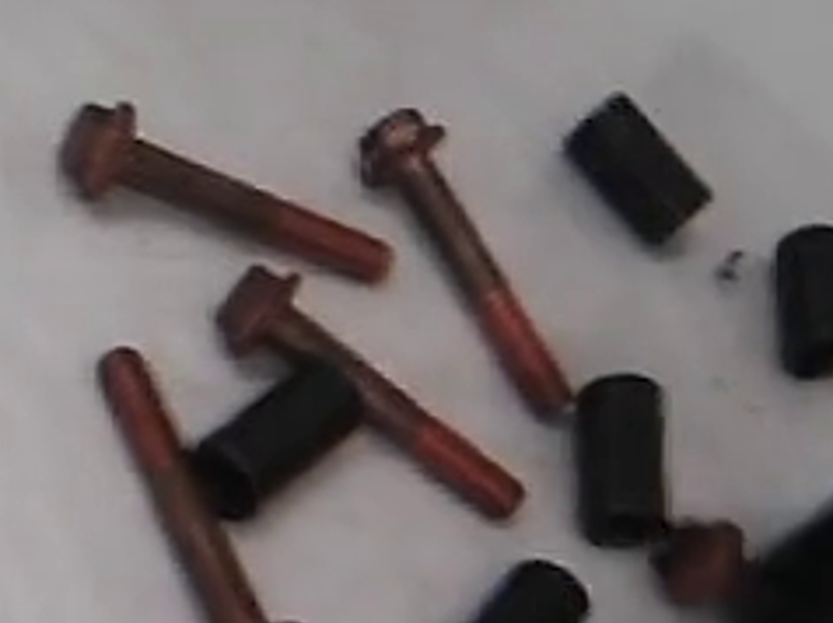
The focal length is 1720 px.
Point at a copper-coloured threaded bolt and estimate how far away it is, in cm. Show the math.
Position in the image: (397, 148)
Endpoints: (381, 124), (573, 391)
Size in the image = √((573 - 381)² + (391 - 124)²) = 329 px
True size ≈ 7.2 cm
Distance from the camera = focal length × true size / size in the image = 1720 × 7.2 / 329 = 37.6 cm
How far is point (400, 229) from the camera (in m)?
0.40
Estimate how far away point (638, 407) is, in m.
0.37
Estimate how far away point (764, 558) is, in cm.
36.5
